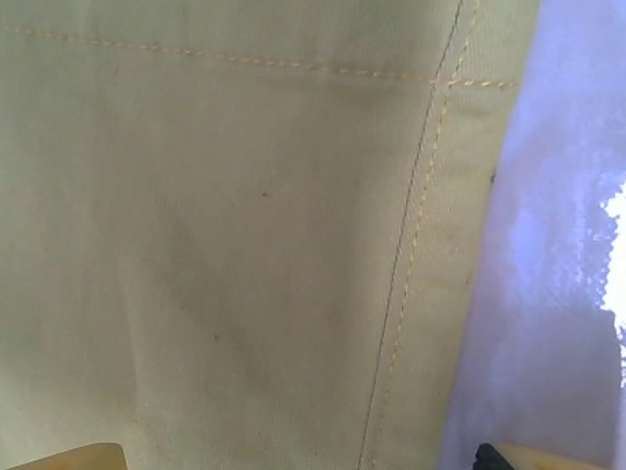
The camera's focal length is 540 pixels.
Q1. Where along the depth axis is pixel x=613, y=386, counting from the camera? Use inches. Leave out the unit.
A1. 4

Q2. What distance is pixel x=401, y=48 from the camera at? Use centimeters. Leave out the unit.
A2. 9

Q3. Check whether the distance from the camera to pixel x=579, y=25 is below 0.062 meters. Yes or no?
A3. no

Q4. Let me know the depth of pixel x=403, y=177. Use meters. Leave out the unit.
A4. 0.10

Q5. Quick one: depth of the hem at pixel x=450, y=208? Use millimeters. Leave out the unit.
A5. 95

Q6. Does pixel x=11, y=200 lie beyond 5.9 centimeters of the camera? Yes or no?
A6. yes

